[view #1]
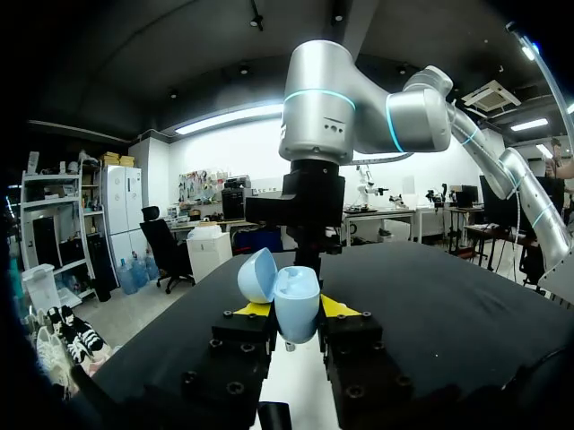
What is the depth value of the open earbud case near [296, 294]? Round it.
10 cm

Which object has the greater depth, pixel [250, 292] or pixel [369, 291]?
pixel [369, 291]

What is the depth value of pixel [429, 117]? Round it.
15 cm

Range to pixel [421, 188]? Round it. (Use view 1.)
276 cm

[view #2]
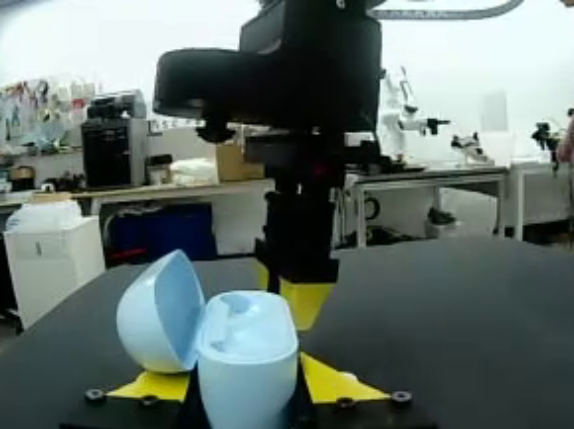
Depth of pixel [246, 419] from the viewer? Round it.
10 cm

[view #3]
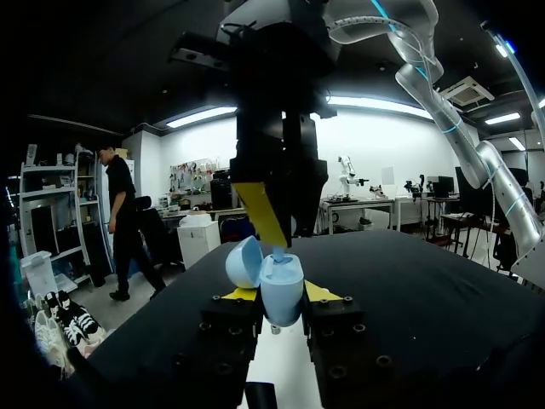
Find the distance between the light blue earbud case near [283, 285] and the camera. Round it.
9 cm

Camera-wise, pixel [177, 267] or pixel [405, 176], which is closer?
pixel [177, 267]

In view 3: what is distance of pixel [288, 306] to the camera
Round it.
9 cm

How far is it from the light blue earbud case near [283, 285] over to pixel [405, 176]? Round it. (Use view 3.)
356 cm

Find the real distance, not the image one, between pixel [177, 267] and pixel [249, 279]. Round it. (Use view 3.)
284 cm

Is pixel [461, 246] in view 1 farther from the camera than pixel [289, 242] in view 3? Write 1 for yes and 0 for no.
1

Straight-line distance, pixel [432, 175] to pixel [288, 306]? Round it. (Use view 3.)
407 cm

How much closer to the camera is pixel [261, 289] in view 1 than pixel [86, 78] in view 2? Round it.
279 cm

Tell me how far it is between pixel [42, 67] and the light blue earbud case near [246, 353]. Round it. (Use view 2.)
362 cm

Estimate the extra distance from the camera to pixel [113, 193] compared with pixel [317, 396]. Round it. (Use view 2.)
235 cm

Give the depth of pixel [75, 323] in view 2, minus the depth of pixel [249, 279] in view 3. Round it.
32 cm

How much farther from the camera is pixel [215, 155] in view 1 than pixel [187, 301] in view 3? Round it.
275 cm

